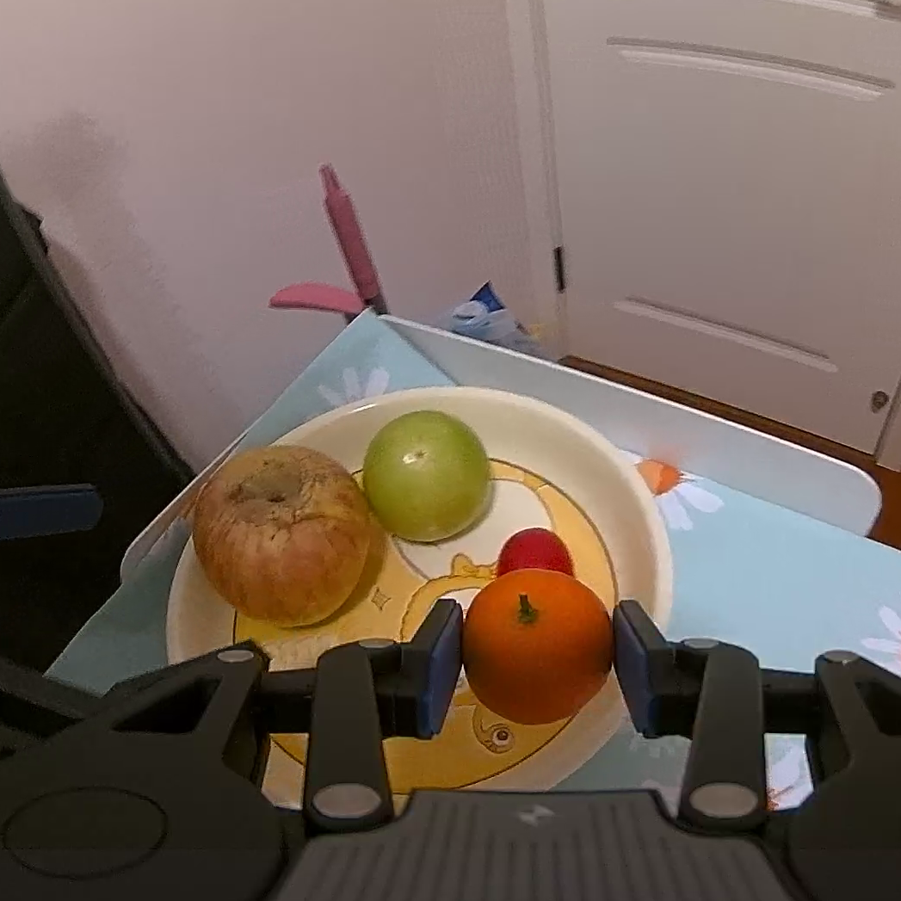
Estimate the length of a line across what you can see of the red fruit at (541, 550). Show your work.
Real span ≈ 2.5 cm
Opposite edges: (501, 552), (567, 550)
Span in pixels = √((567 − 501)² + (552 − 550)²) = 66 px
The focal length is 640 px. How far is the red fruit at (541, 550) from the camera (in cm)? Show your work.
Distance = focal length × real span / span in pixels = 640 × 2.5 / 66 = 24.2 cm
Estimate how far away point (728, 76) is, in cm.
88.0
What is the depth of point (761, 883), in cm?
4.4
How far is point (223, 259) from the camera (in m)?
0.718
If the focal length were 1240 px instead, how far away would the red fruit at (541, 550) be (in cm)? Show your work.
Distance = focal length × real span / span in pixels = 1240 × 2.5 / 66 = 47.0 cm
